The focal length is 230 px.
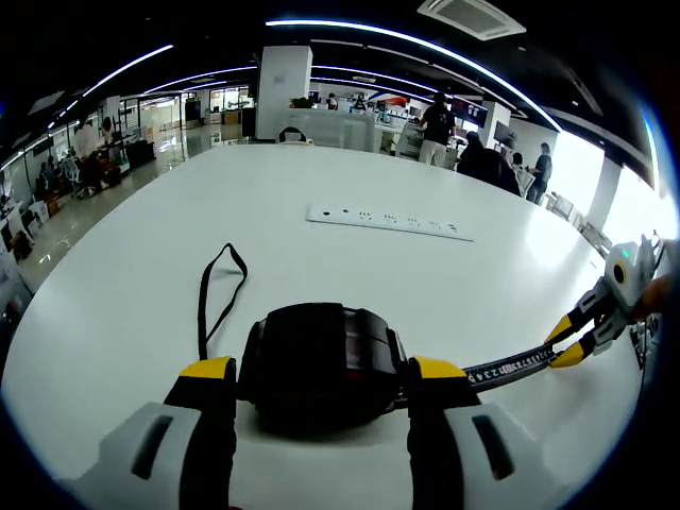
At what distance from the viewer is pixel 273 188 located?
1.325 ft

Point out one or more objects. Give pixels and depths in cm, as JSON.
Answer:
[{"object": "white worktop", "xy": [351, 256], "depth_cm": 26.4}, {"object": "tape measure", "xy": [320, 352], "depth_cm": 7.9}]

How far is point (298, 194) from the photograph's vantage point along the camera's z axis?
0.388 m

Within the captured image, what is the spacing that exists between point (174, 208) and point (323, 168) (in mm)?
368

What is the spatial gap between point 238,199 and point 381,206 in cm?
25.4

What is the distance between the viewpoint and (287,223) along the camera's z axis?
1.001 feet

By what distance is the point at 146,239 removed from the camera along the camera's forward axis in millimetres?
241

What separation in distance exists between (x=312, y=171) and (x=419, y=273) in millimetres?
373

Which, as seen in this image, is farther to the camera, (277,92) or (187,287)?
(277,92)

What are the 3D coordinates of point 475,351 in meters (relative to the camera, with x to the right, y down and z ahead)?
(0.136, 0.089, 0.170)

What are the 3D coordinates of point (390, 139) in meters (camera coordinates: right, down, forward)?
(0.894, -1.860, 3.094)

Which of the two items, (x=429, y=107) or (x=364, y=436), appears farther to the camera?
(x=429, y=107)

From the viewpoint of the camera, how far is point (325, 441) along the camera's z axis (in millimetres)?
108

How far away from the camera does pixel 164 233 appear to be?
0.846 ft

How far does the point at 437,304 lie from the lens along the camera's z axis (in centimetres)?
21.6

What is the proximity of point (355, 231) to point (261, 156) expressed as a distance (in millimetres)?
470

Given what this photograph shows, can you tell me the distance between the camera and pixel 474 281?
9.99 inches
